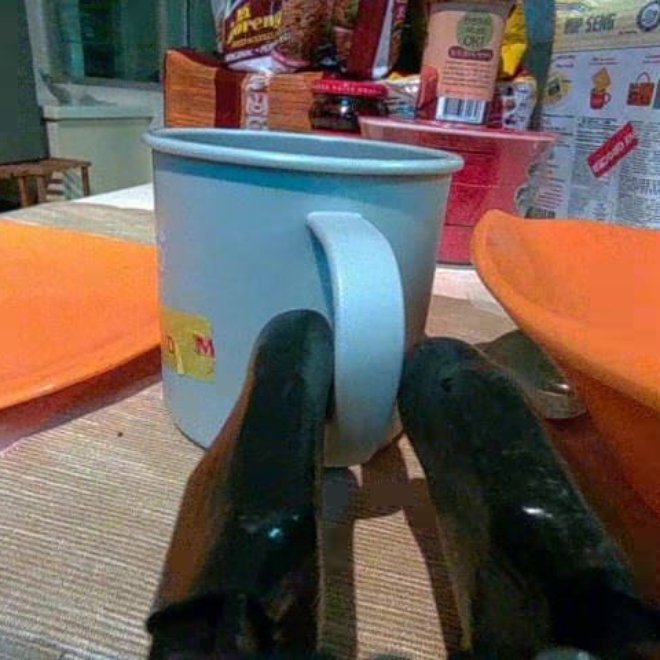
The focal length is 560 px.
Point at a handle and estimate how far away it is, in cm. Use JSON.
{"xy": [359, 322], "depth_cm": 9.5}
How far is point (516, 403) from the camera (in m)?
0.077
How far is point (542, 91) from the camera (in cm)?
43.7
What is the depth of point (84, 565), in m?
0.111
